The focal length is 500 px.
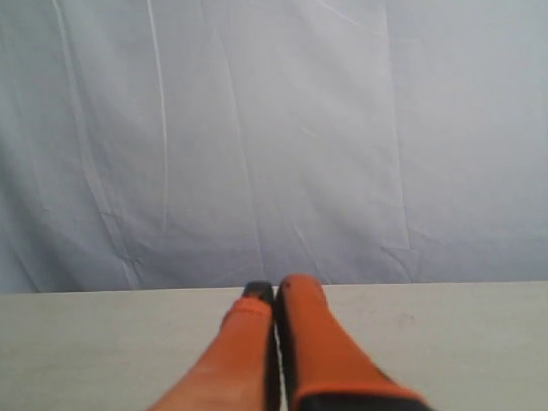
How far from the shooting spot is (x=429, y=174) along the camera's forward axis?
30.59 inches

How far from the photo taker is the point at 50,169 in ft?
2.799

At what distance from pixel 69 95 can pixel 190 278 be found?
14.56 inches

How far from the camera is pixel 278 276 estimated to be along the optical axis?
2.849ft

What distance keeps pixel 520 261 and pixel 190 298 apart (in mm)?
518

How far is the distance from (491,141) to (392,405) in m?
0.758

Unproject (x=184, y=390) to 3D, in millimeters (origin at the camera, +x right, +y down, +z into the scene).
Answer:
(-13, 27, 73)

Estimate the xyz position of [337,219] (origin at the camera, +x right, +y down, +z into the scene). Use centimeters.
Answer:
(10.5, 2.3, 82.0)

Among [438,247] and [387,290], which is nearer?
[387,290]

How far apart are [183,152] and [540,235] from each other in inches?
22.81

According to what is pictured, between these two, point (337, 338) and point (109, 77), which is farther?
point (109, 77)

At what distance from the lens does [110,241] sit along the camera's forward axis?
0.891 m

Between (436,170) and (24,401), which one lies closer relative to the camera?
(24,401)

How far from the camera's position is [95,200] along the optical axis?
0.866m

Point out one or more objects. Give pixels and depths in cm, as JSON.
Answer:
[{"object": "counter", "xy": [507, 336], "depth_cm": 56.3}]

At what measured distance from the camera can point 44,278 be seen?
929mm

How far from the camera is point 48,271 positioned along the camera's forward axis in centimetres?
92.2

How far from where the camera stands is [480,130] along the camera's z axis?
74.8cm
